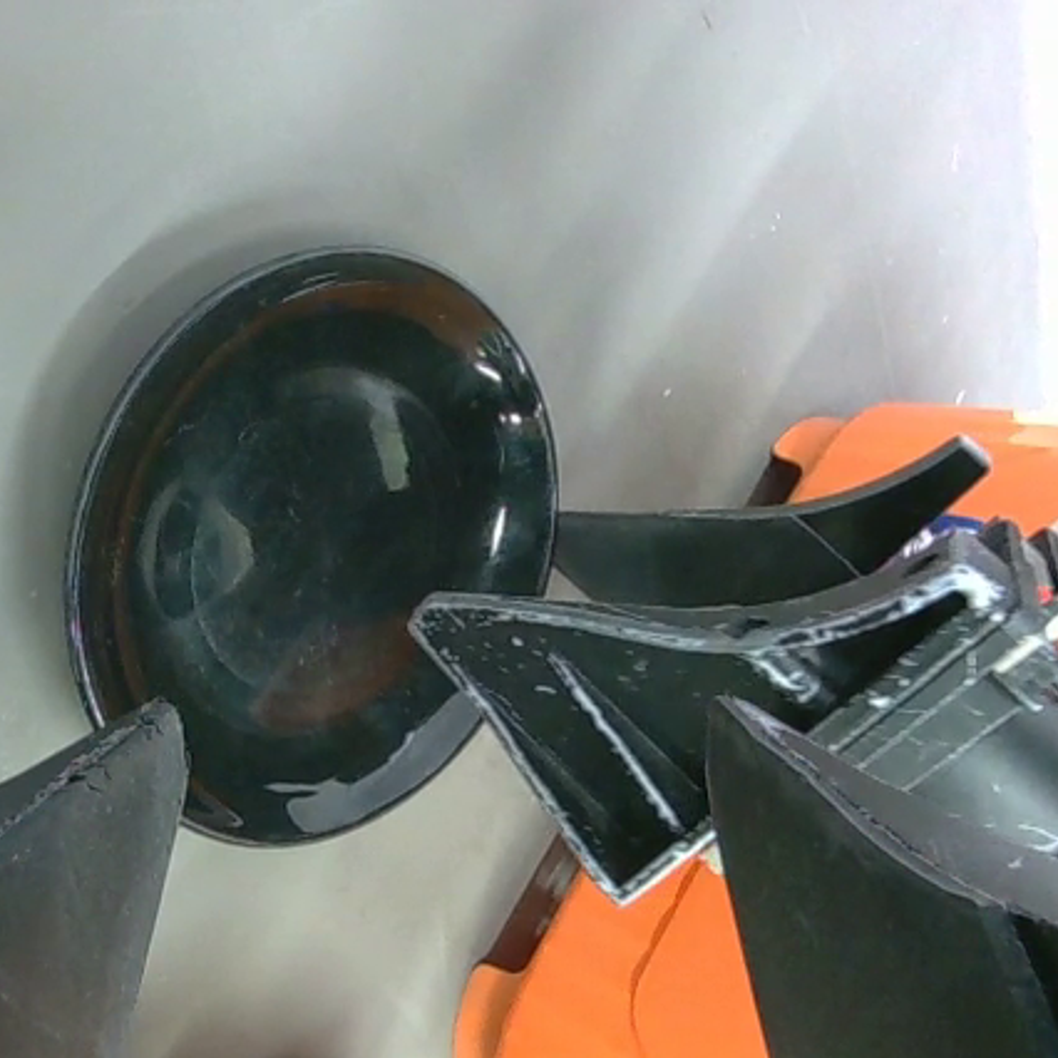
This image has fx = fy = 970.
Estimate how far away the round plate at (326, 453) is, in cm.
23.0
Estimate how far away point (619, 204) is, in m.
0.300
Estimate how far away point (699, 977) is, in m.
0.292
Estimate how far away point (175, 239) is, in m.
0.206
